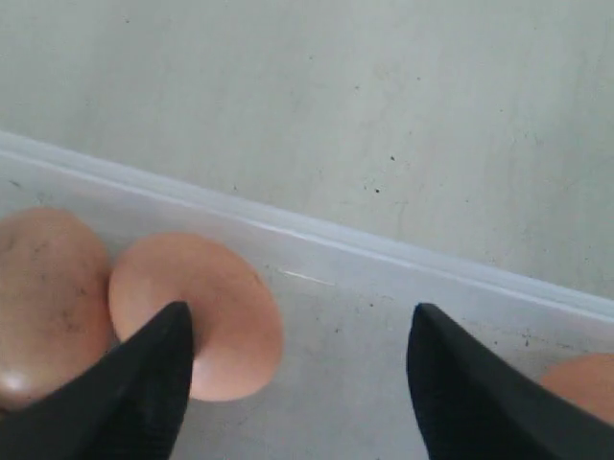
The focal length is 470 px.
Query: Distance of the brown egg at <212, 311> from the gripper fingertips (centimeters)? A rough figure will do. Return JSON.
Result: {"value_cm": 3}
